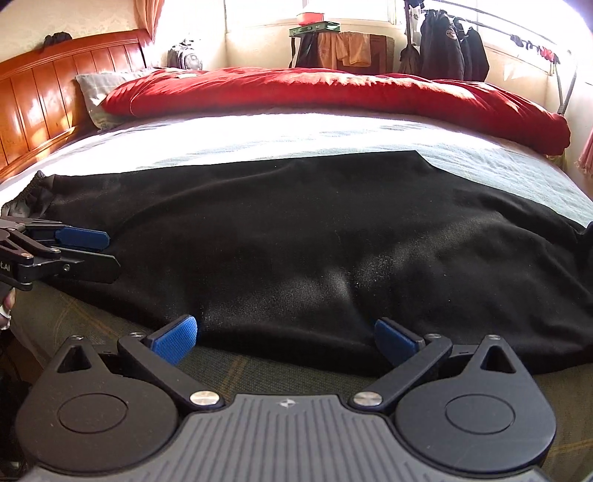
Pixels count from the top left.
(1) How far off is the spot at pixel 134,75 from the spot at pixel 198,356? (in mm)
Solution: Around 1631 millimetres
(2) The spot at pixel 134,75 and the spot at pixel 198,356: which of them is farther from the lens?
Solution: The spot at pixel 134,75
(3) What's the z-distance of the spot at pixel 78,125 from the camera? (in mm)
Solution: Around 944 millimetres
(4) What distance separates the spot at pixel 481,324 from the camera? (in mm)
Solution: Around 139 millimetres
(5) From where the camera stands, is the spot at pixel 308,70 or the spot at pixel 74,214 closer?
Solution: The spot at pixel 74,214
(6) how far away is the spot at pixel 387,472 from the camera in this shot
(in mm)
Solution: Around 35 millimetres
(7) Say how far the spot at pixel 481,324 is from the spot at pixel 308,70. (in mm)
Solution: Around 945 millimetres
